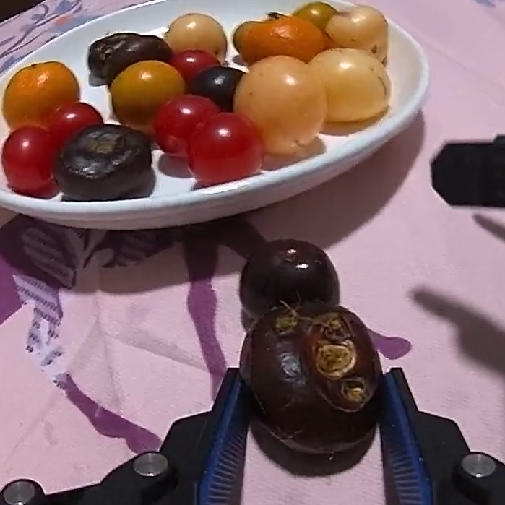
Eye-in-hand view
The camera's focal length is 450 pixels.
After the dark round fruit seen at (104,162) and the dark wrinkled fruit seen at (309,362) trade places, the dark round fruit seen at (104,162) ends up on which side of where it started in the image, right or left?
right

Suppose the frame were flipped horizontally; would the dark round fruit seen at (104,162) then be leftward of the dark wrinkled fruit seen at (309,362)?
no

